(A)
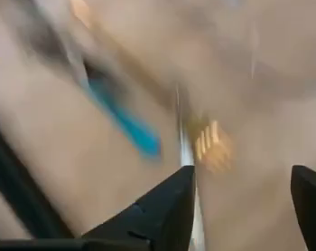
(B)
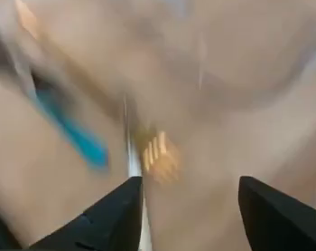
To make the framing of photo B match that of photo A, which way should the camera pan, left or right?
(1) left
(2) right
1
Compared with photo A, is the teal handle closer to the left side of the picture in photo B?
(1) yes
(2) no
1
